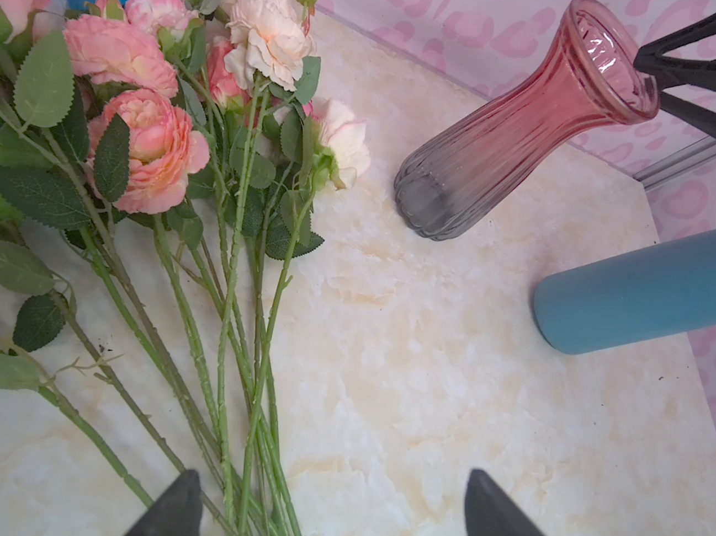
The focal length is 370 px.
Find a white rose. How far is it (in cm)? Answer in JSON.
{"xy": [265, 27], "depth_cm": 29.2}
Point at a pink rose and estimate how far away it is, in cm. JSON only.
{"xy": [169, 149], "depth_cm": 23.0}
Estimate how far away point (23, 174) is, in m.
0.218
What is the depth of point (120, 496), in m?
0.242
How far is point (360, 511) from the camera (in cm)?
30.7
